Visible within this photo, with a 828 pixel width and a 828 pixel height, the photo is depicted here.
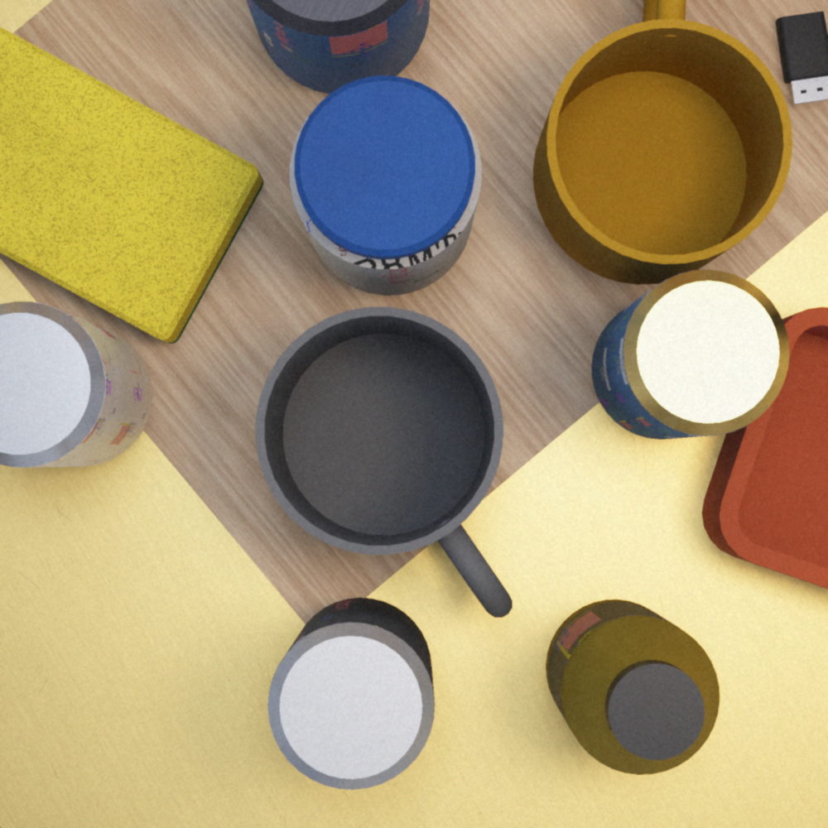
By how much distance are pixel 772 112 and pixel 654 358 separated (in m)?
0.115

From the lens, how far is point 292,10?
70.5cm

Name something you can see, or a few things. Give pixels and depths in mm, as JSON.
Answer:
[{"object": "can", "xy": [353, 695], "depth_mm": 689}]

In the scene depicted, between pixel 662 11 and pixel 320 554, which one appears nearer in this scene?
pixel 662 11

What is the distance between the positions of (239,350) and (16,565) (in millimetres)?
117

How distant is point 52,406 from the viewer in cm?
69.1

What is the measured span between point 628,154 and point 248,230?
0.146 m

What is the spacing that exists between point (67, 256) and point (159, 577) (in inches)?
4.97

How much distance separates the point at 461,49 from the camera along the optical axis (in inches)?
32.58

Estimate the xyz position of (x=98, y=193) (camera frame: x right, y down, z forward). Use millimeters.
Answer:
(-115, -81, 796)

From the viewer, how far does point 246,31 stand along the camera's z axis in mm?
828

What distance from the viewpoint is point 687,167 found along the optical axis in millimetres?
822

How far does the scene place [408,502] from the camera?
82.0 centimetres

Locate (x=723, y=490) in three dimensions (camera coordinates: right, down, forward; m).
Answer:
(0.111, 0.027, 0.782)

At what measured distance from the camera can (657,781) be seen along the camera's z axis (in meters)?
0.822

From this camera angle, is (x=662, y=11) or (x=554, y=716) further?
(x=554, y=716)

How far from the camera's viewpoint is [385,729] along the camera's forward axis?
0.688 metres
